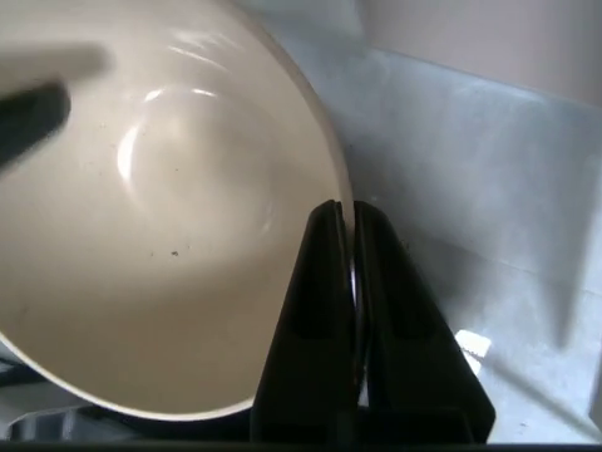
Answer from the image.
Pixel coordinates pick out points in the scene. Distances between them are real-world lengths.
From pixel [516, 322] to pixel [428, 204] it is 24.3 centimeters.
From pixel [158, 109] to pixel [57, 371] it is 11.2 centimeters.
From pixel [557, 334] to pixel [459, 190] it is 28.5 centimeters.
From the viewpoint of this photo, pixel [557, 334] is 64.6 centimeters away.
